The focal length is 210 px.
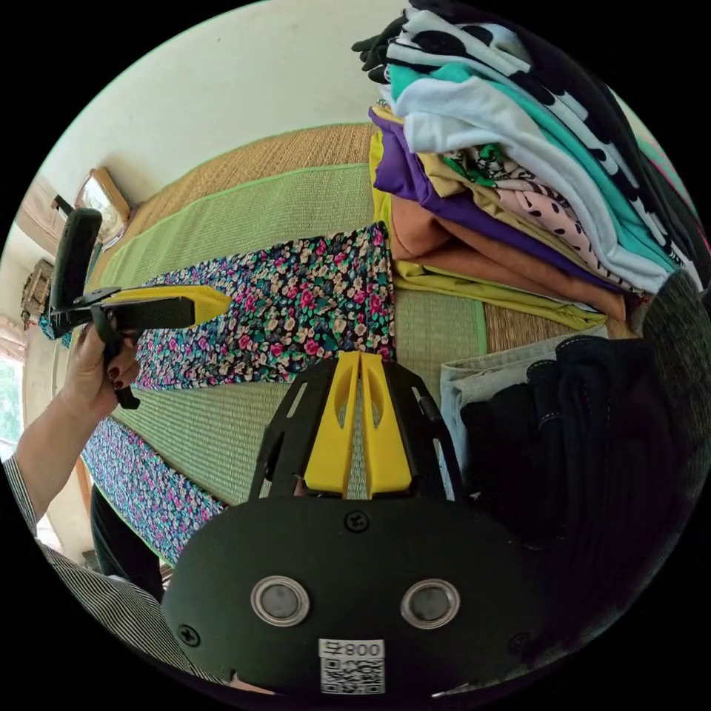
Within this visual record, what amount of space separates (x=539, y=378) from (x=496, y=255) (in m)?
0.073

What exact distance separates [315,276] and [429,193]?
120 mm

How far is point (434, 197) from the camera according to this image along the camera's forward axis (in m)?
0.071

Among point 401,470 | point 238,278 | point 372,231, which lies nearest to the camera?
point 401,470

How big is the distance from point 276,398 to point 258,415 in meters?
0.022

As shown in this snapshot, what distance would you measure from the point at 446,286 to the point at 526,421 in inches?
4.58

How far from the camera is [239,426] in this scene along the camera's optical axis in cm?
15.6

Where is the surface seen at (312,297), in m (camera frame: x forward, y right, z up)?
(0.163, -0.037, 0.054)

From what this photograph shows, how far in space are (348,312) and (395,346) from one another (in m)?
0.044

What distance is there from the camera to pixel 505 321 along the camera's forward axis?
0.468 feet

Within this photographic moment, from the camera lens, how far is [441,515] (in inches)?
1.76

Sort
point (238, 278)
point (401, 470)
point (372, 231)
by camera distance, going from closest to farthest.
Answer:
point (401, 470)
point (372, 231)
point (238, 278)

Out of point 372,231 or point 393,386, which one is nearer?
point 393,386

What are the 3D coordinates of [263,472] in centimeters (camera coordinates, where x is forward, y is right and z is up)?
(6.2, -3.3, -3.7)

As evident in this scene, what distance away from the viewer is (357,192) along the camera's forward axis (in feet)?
0.598

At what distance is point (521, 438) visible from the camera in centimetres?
6.7

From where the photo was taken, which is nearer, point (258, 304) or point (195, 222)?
point (258, 304)

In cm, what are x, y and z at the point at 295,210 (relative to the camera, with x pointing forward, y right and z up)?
(18.7, -6.9, 16.7)

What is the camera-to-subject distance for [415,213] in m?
0.091

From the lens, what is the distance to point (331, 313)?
15.9 centimetres

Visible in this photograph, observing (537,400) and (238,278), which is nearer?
(537,400)

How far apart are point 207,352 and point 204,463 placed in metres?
0.107

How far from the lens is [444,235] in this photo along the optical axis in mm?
95
